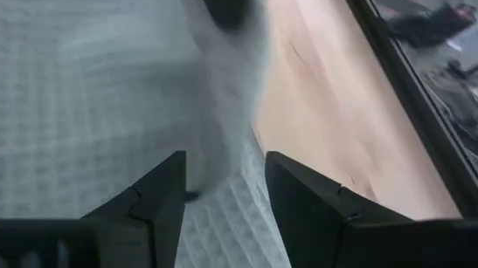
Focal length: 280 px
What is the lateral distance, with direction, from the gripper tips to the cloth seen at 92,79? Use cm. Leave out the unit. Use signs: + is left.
+6.8
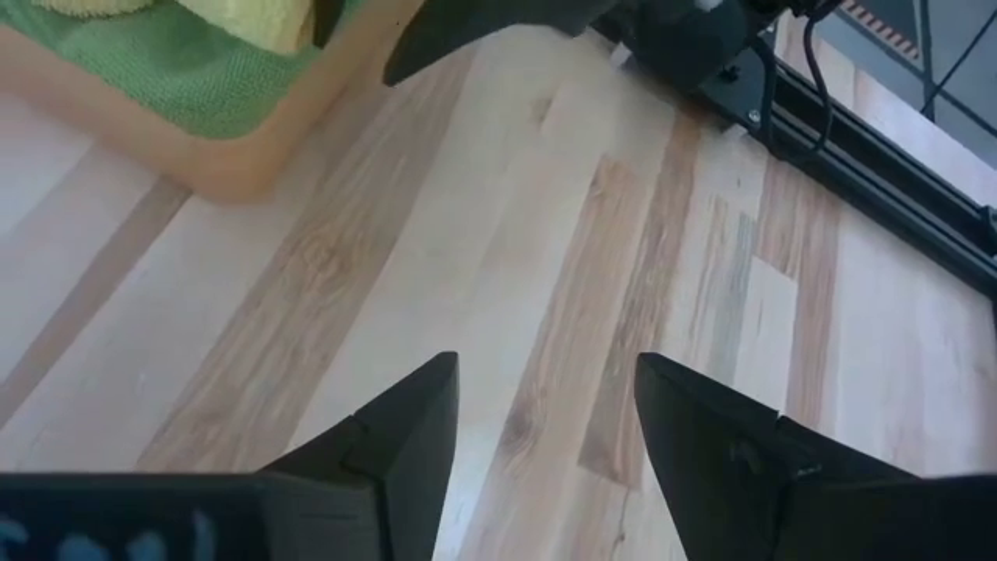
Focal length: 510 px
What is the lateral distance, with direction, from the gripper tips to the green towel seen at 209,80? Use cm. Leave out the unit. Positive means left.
+10.8
